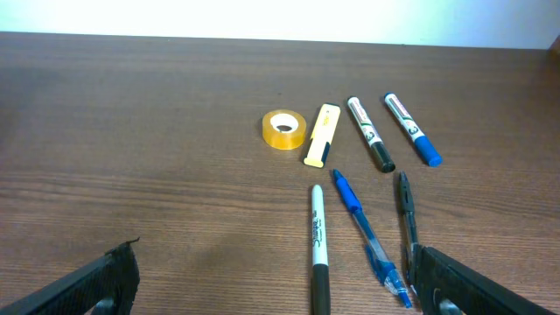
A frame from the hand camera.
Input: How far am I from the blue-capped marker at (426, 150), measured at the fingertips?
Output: 29.4 cm away.
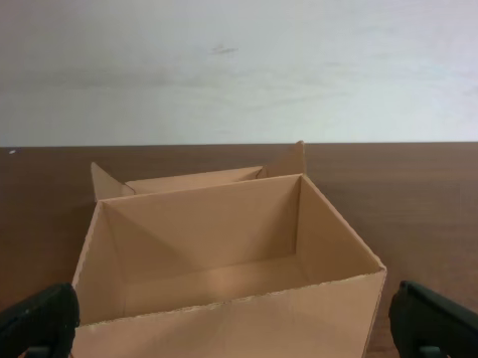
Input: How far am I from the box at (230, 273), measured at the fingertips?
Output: 25.1 cm away.
